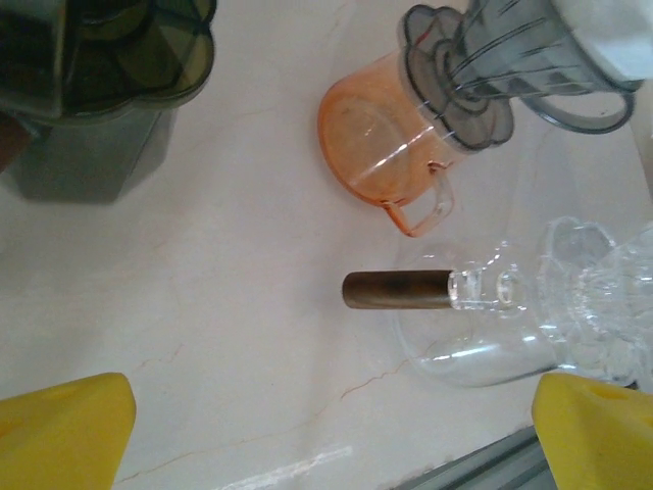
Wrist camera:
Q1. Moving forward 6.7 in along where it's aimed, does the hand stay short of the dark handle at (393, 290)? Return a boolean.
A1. false

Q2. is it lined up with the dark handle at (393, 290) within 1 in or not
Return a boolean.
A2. false

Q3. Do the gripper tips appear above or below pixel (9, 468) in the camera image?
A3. above

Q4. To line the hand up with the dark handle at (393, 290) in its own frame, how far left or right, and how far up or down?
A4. 1.3 in to the right, then 1.7 in down

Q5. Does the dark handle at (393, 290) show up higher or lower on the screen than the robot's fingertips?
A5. higher

